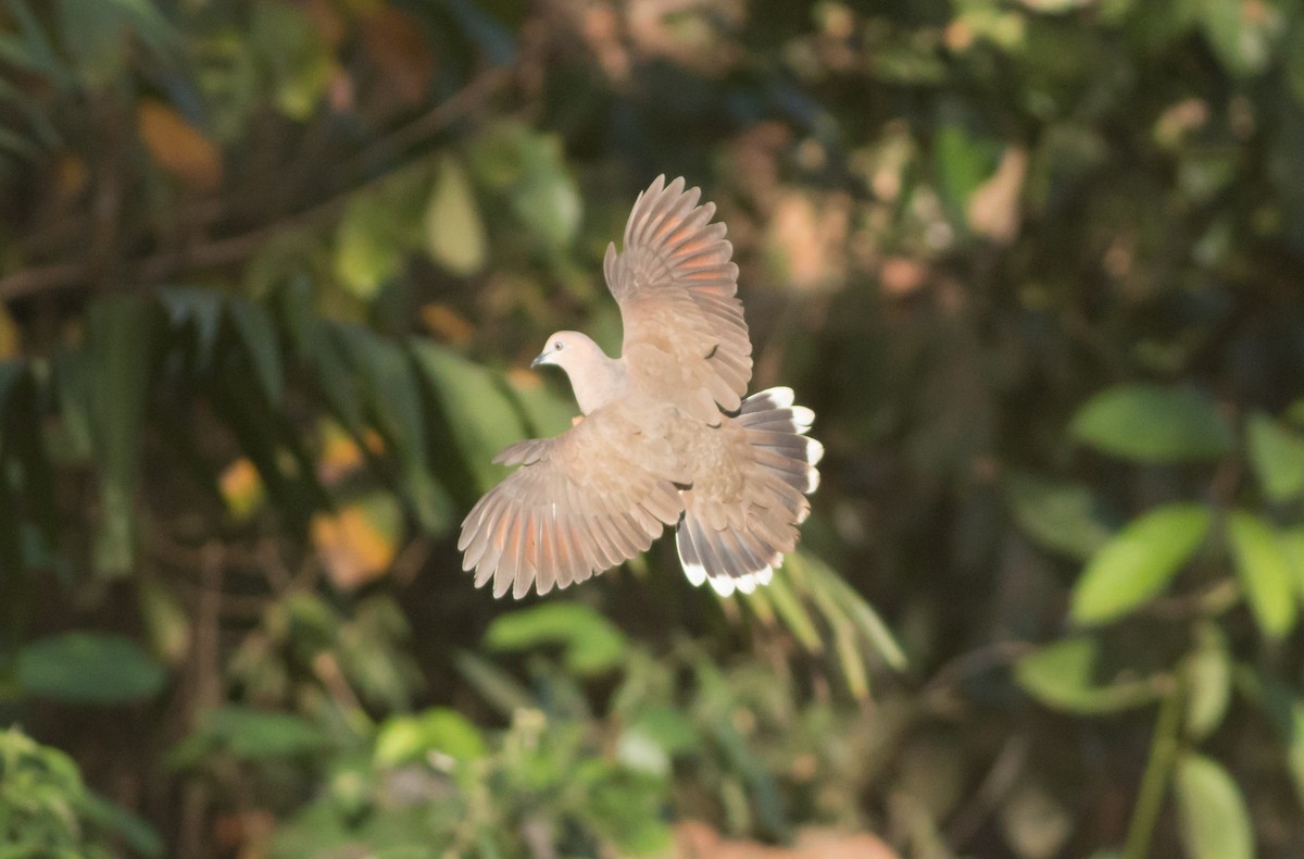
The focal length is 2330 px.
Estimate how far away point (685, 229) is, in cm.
155.3
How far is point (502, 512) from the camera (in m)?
1.455
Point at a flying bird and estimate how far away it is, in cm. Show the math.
Pixel: (653, 431)
Endpoints: (582, 580), (724, 227)
Apparent size = √((724 - 582)² + (580 - 227)²) = 380 px
Real size ≈ 25.0 cm
Depth = focal length · real size / apparent size = 2330 · 25.0 / 380 = 153.3 cm
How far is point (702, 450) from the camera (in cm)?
152.1
